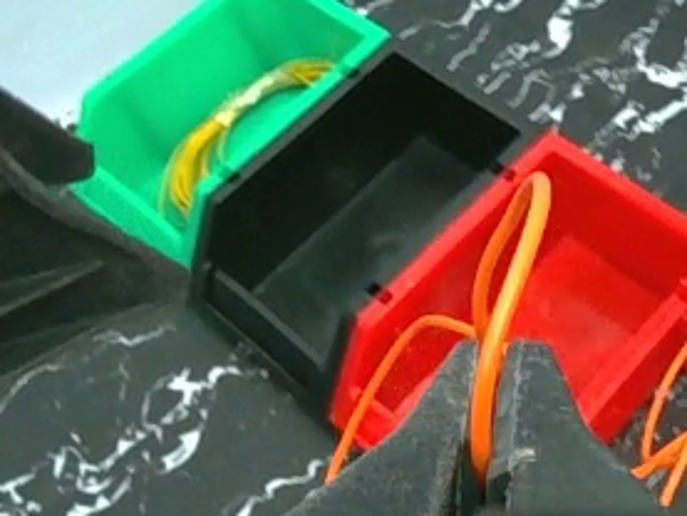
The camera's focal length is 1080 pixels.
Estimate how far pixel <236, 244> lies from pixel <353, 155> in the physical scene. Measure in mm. ~85 millimeters
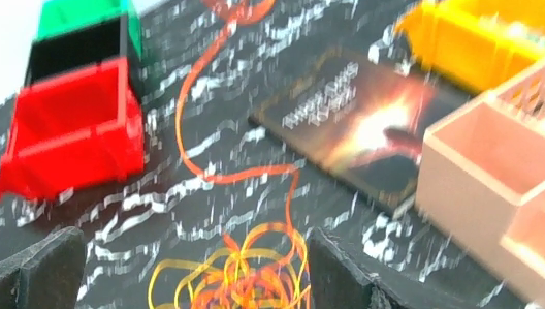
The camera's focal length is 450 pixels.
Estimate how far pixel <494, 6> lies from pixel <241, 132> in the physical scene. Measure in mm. ~326 millimeters
